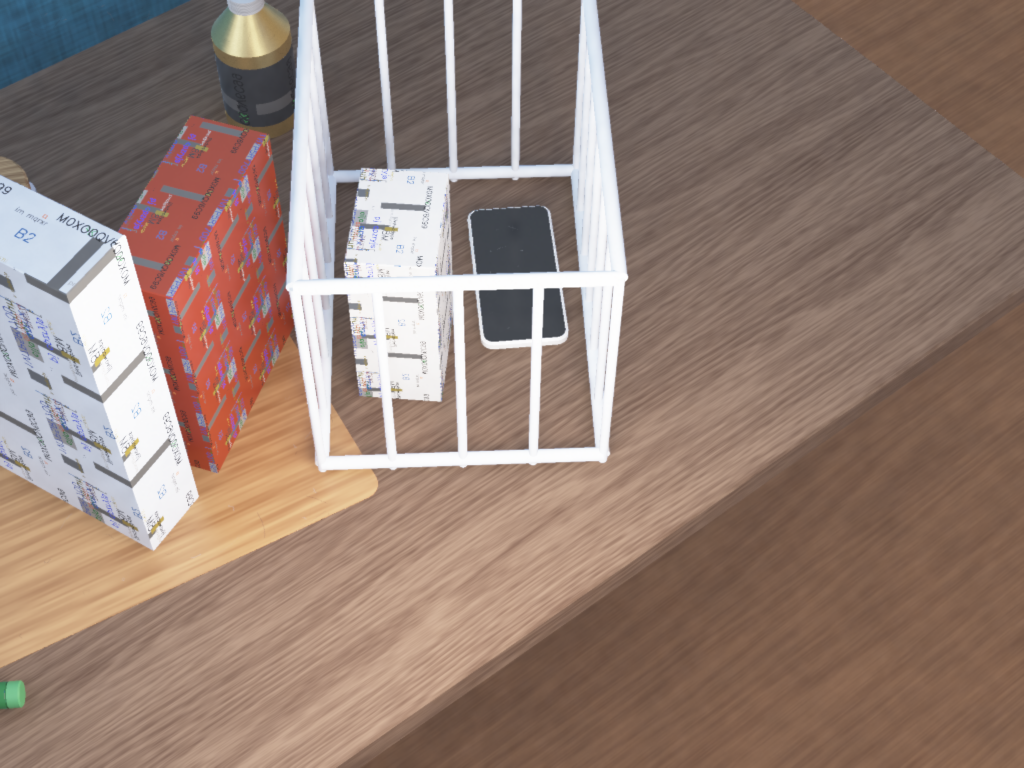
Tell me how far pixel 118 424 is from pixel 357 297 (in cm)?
20.0

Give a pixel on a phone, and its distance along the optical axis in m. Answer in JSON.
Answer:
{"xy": [515, 252], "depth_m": 1.332}

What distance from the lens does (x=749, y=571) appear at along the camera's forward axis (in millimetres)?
1926

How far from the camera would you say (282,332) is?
1271 mm

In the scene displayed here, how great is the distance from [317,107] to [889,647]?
39.42 inches

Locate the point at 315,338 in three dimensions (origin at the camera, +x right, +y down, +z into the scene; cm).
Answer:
(-14.2, -3.3, 116.2)

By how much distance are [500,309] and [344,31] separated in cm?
36.9

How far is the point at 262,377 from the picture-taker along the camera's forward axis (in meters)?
1.25

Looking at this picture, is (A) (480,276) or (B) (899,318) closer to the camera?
(A) (480,276)

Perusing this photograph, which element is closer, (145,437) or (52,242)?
(52,242)

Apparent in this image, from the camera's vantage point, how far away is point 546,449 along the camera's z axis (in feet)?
3.98

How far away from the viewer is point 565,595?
1.15 metres

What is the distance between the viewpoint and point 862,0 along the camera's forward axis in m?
2.53

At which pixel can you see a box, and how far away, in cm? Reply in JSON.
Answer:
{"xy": [213, 278], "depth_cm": 110.1}

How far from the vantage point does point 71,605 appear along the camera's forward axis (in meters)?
1.15

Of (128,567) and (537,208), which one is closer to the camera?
(128,567)

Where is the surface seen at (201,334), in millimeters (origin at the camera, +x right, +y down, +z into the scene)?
(-213, -34, 1106)

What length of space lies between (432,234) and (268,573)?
0.889 feet

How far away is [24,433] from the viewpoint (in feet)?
3.73
